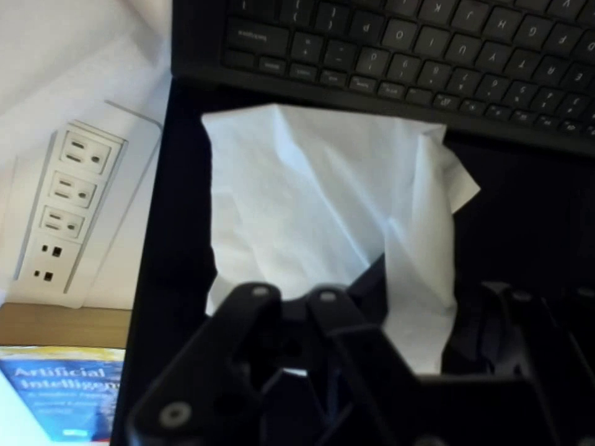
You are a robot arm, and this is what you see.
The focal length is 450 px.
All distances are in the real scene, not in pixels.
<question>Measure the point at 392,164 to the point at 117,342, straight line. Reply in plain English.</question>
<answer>The 3D distance between the point at 392,164 and the point at 117,342 comes to 347mm.</answer>
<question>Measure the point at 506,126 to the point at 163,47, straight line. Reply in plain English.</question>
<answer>The 3D distance between the point at 506,126 and the point at 163,47 comes to 218mm.</answer>
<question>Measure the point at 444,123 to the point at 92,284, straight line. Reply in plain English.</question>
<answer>The 3D distance between the point at 444,123 and the point at 92,284 comes to 322mm.</answer>
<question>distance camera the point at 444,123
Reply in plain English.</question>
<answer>The camera sees the point at 444,123 at a depth of 289mm.</answer>
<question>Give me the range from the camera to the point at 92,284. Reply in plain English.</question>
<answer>The point at 92,284 is at a depth of 409mm.</answer>
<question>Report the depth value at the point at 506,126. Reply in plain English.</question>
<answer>The point at 506,126 sits 293mm from the camera.</answer>
